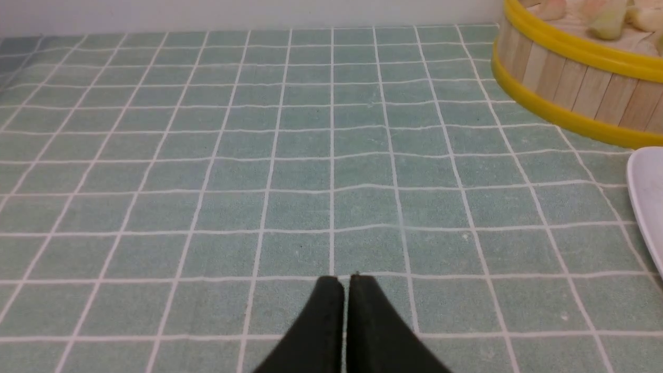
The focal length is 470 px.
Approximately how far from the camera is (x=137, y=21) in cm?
54.8

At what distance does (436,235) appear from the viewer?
1.023ft

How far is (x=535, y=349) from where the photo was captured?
251 mm

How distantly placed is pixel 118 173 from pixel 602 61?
0.373m

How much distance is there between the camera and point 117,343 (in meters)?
0.258

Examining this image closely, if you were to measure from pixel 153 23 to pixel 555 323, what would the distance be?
50.8 cm

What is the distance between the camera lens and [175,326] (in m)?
0.266

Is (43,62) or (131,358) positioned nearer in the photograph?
(131,358)

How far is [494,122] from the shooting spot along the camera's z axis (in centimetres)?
40.9

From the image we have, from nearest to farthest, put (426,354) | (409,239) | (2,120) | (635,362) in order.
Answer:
(426,354)
(635,362)
(409,239)
(2,120)

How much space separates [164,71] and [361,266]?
1.031ft

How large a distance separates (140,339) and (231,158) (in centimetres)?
16.0

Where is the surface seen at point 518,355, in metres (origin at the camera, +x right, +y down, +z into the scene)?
(0.098, 0.089, 0.248)

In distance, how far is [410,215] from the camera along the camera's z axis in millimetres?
326

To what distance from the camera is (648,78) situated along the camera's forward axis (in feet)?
1.123

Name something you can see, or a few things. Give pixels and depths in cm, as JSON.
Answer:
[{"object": "basket", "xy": [569, 82], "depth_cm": 38.0}, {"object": "plate", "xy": [650, 192], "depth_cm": 31.6}]

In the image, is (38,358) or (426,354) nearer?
(426,354)

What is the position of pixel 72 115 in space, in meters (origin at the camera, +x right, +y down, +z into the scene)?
(-0.230, -0.063, 0.427)
